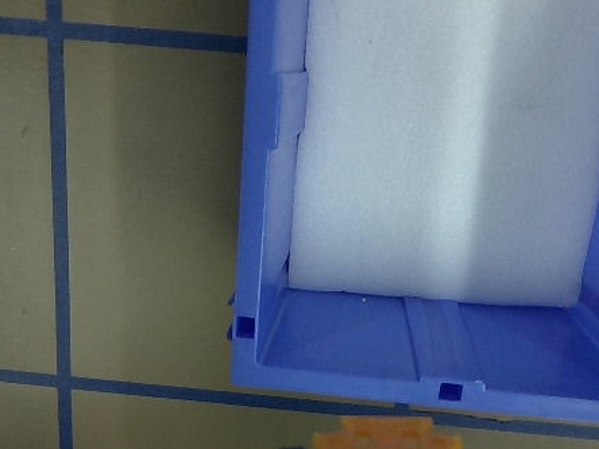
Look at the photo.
[request] Which is the more faraway one, the point at (151, 111) or the point at (263, 43)?
[reply] the point at (151, 111)
[request] How far is the point at (213, 31) from where the picture was taken?
[reply] 38.7 cm
[request] What's the z-distance of the point at (215, 153) from the camera?
[reply] 40.4 cm
[request] please estimate depth for the point at (53, 27)
[reply] 39.6 cm
[request] Tell me the distance between the point at (174, 113) and the point at (215, 153).
[reply] 3.5 cm
[request] What is the distance between the point at (213, 31) and the point at (53, 27), measured point to point?
[reply] 9.9 cm
[request] Work out how far the point at (174, 113) is from the camera's viewpoint.
[reply] 40.1 cm
[request] Work out how far the point at (151, 111) is from the point at (408, 273).
[reply] 19.1 cm
